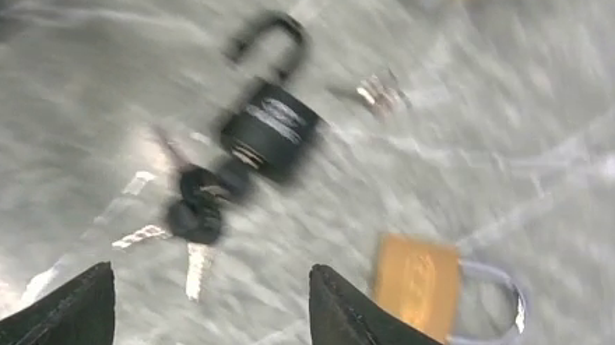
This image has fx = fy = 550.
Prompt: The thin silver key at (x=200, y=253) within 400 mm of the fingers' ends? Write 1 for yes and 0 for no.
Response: 1

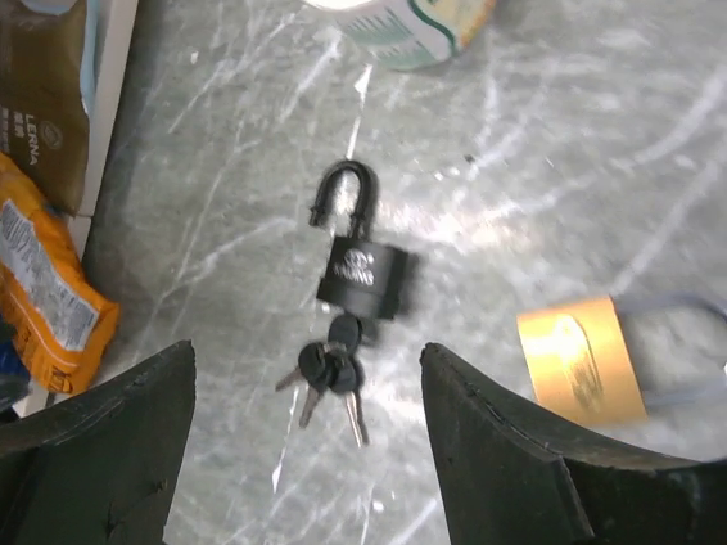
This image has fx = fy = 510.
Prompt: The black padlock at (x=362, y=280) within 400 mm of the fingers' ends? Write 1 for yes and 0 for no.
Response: 1

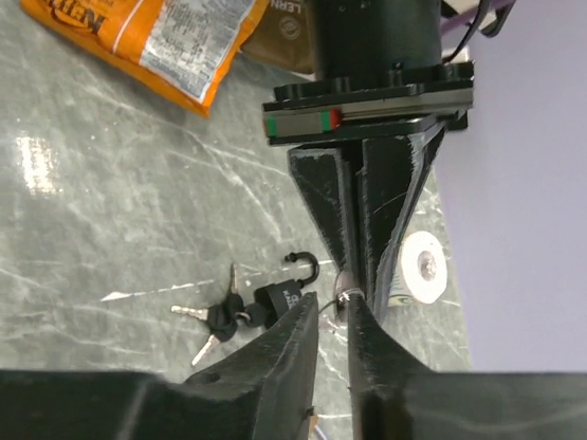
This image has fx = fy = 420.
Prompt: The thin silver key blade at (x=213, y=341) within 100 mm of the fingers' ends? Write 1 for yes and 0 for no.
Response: 0

